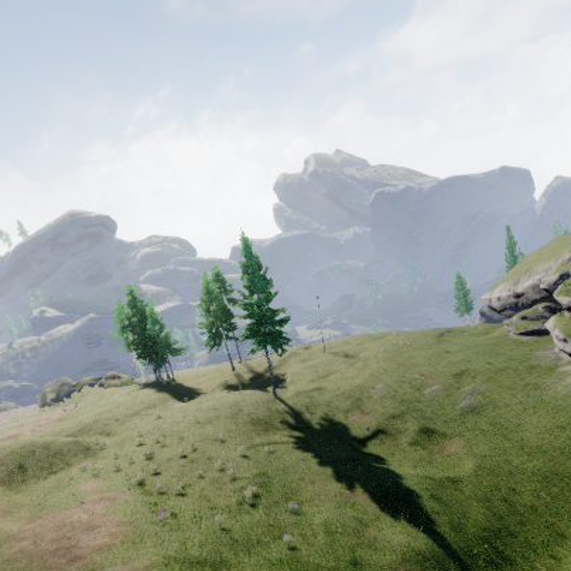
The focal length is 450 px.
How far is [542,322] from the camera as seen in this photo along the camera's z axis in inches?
1766

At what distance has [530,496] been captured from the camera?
25.3m

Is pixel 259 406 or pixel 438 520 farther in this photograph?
pixel 259 406

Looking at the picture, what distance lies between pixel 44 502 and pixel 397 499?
853 inches

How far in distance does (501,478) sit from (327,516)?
448 inches

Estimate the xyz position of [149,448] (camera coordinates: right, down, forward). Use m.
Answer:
(-10.54, 12.71, 32.65)

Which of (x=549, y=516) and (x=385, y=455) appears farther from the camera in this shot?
(x=385, y=455)

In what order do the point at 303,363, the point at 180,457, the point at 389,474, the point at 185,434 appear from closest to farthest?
1. the point at 389,474
2. the point at 180,457
3. the point at 185,434
4. the point at 303,363

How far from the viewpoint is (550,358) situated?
124 feet

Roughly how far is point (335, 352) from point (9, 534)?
40.3 meters

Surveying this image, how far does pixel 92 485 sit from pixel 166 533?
9.46 meters

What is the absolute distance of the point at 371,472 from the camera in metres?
28.2

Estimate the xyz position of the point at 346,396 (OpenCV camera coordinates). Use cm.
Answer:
(540, 1024, 3994)

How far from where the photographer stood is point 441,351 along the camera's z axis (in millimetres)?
46068

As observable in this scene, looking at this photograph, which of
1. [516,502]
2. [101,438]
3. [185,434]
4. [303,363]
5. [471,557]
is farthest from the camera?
[303,363]

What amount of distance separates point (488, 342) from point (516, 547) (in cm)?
2546

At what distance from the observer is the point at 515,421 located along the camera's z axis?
103 ft

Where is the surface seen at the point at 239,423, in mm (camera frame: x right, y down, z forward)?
(-3930, 11803, 36532)

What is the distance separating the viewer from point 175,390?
48.6m

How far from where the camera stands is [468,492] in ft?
85.9

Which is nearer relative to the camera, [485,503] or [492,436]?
[485,503]

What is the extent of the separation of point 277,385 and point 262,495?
23.4 meters

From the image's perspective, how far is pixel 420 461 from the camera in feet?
98.2
